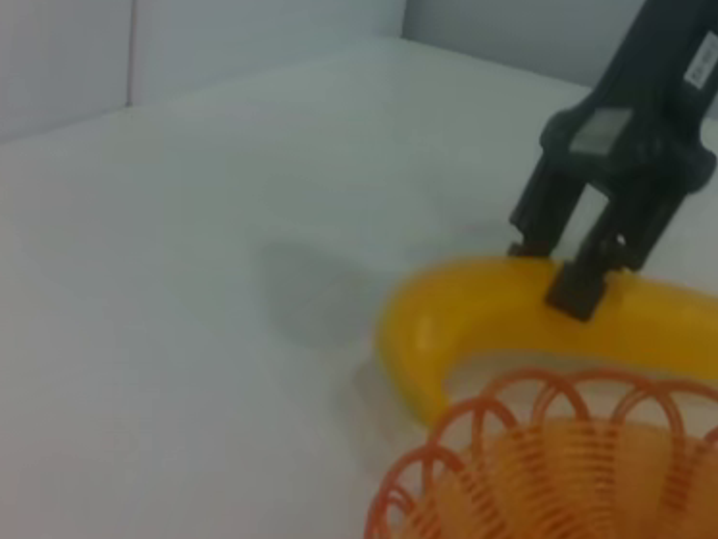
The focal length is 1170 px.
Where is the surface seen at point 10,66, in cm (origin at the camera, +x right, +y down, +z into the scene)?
(-19.5, -11.4, 64.9)

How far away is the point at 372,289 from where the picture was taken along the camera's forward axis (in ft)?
1.86

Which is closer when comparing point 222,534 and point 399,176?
point 222,534

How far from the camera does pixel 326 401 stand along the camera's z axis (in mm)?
469

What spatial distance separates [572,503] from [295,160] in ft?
1.25

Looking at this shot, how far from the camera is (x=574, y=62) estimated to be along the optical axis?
3.302 feet

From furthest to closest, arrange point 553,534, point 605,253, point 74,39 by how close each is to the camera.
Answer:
point 74,39 → point 605,253 → point 553,534

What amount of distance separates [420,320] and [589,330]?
78 mm

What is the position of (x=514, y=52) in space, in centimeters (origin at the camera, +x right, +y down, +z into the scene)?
(13.8, -19.2, 103.1)

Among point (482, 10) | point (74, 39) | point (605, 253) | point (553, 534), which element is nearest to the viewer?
point (553, 534)

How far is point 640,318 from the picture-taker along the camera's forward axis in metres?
0.49

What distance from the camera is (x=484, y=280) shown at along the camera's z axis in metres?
0.48

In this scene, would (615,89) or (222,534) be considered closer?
(222,534)

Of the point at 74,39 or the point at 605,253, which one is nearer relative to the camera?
the point at 605,253

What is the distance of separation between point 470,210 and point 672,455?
300 millimetres

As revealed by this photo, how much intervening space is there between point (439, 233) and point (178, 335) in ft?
0.62

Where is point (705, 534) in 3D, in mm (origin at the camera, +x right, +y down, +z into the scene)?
(107, 82, 375)

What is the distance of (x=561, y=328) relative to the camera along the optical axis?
0.48 metres

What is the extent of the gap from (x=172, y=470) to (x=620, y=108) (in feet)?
0.73

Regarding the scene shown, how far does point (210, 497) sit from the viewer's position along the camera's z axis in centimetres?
40.4

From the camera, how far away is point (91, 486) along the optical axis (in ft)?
1.32

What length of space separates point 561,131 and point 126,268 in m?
0.21

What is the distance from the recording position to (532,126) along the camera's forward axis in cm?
84.3
